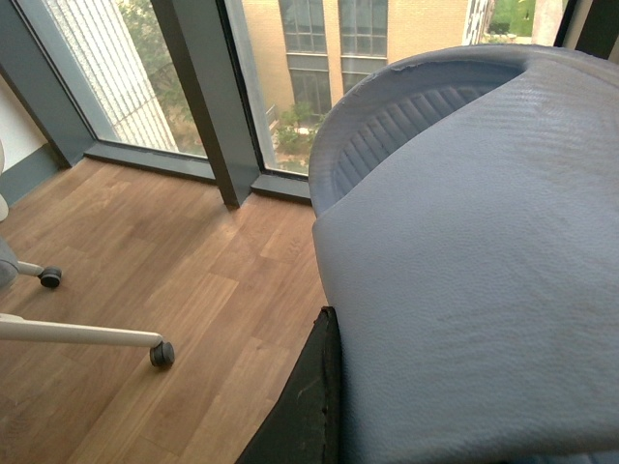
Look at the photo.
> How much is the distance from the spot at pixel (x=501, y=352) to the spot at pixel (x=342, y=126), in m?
~0.089 meters.
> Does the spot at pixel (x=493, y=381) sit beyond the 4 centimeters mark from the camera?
Yes.
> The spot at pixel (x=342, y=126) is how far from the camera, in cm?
~12.9 centimeters.
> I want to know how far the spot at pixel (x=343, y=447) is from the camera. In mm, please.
~69 millimeters.
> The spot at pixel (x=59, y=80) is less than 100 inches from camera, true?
Yes.
